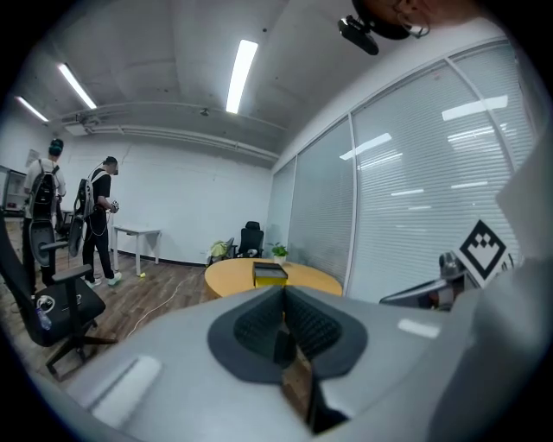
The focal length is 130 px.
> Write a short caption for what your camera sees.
Two people standing in an office
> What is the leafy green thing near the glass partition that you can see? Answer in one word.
Plant
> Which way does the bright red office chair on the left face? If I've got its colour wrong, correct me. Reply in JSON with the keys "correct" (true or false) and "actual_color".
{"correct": false, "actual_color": "black"}
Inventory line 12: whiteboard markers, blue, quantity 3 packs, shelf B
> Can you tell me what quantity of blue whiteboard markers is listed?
3 packs
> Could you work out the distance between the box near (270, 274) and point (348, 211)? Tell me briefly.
81cm or so.
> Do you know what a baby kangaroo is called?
A joey
